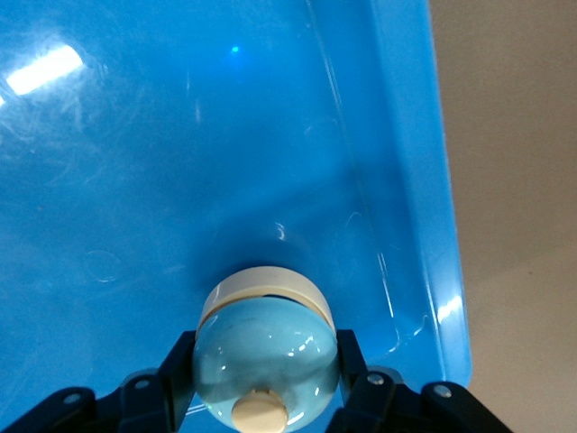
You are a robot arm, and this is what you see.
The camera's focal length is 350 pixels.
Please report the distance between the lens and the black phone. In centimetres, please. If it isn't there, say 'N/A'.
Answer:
N/A
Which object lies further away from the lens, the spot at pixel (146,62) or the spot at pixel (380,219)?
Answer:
the spot at pixel (380,219)
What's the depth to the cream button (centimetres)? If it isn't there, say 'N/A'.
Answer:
about 11.4 centimeters
